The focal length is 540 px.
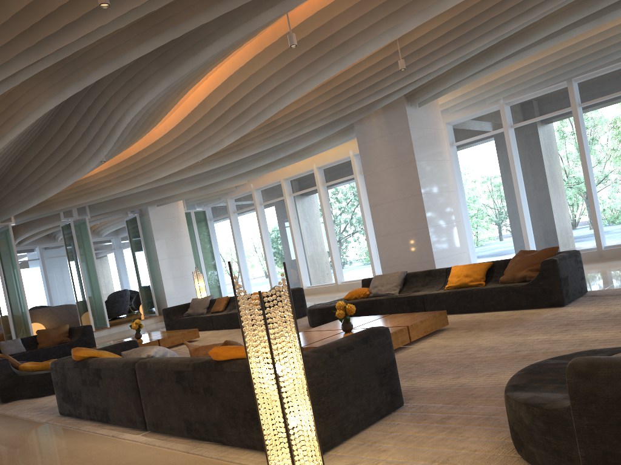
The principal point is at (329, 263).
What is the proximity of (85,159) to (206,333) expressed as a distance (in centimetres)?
392

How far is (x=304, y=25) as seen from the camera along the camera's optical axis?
21.8 feet

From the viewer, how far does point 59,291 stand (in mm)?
21574

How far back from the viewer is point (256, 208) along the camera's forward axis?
55.0 feet

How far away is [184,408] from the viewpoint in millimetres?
3810

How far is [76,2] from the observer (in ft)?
15.4

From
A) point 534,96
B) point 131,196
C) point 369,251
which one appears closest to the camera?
point 534,96

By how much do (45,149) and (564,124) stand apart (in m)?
9.89

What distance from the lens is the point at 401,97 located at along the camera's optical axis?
32.5 feet

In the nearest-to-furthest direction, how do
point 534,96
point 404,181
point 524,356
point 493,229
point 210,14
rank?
1. point 524,356
2. point 210,14
3. point 404,181
4. point 534,96
5. point 493,229

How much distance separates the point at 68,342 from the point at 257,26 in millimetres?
8380

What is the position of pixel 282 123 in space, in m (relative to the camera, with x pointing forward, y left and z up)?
(10.51, 0.92, 2.73)

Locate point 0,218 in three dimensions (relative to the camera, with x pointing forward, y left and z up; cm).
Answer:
(1382, 844, 115)

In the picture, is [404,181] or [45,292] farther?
[45,292]

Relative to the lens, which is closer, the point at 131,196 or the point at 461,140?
the point at 461,140

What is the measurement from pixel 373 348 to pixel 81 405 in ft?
10.3

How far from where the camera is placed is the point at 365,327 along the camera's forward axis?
6111 millimetres

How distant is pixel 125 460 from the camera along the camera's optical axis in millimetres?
3721

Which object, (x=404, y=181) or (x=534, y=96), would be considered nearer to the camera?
(x=404, y=181)

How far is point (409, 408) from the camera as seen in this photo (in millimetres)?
3608

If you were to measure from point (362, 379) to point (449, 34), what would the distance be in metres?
5.72

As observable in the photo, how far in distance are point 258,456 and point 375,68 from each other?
6.70 m

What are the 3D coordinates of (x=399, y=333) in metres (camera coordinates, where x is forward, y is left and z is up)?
(5.52, -0.73, -0.72)
